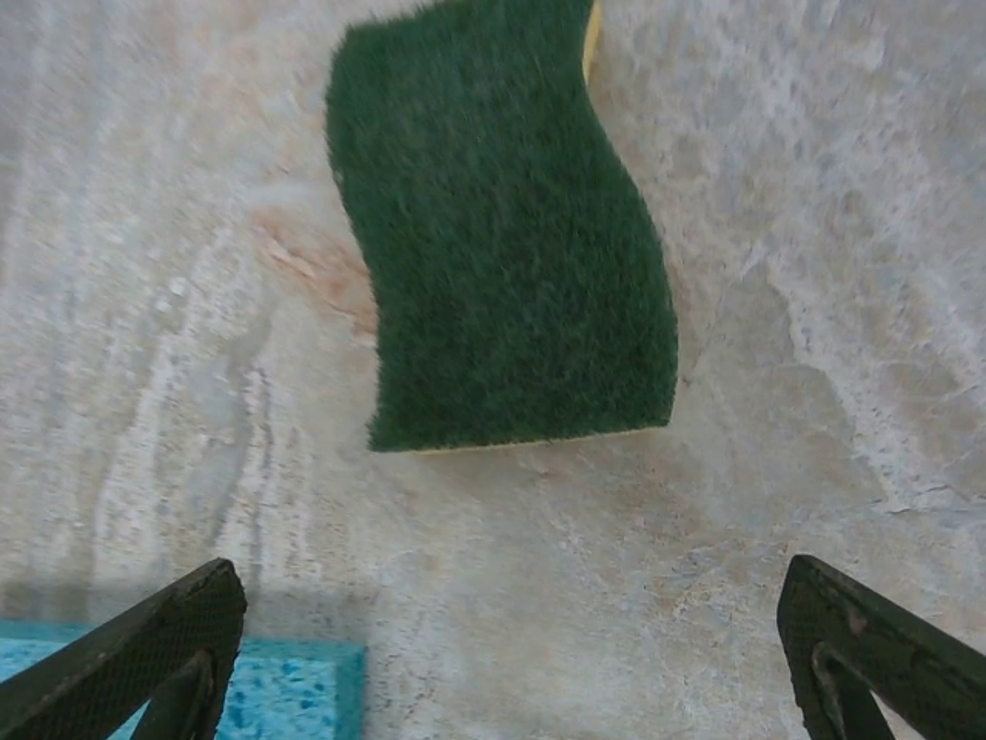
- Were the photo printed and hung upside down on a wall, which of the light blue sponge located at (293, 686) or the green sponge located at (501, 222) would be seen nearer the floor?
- the green sponge
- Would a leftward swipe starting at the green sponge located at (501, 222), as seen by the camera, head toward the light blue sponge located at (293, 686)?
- yes
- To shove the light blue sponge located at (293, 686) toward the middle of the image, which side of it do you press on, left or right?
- left
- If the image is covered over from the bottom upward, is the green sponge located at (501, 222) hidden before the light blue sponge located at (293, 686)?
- no
